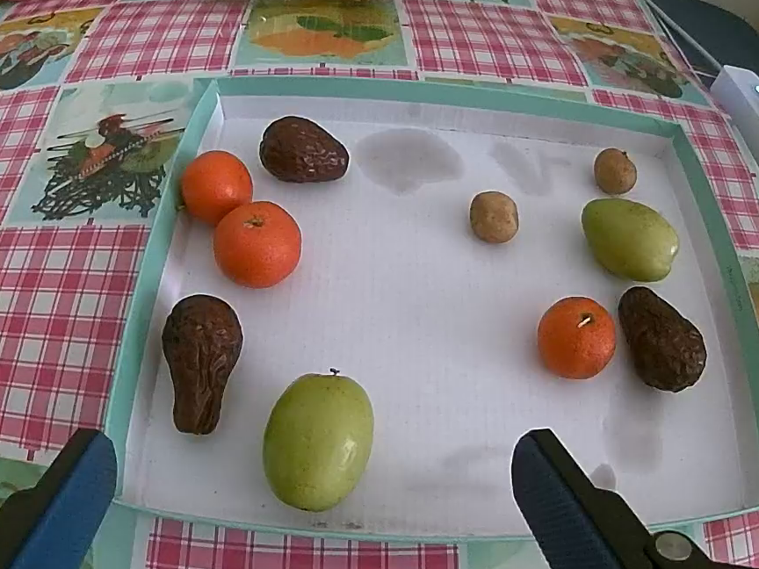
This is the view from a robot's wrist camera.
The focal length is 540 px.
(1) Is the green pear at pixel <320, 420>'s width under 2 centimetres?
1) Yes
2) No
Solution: 2)
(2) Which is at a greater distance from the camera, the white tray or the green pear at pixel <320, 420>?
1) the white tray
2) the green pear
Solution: 1)
